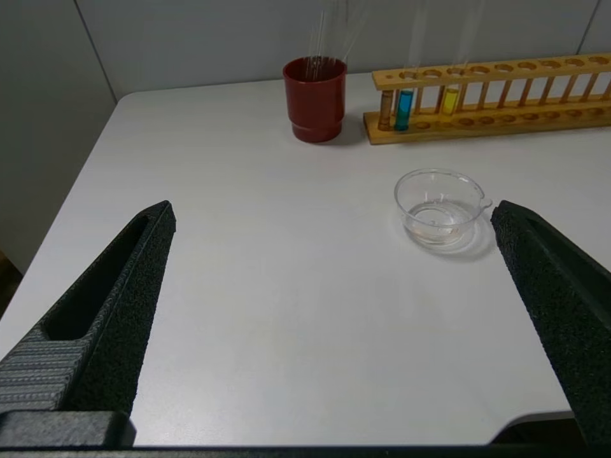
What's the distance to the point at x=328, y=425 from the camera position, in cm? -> 29.9 cm
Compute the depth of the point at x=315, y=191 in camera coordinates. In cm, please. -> 47.7 cm
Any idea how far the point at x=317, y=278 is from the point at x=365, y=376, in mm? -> 104 mm
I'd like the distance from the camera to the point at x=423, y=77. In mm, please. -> 483 mm
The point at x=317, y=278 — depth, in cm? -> 39.2 cm
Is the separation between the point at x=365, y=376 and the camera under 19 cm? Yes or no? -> No
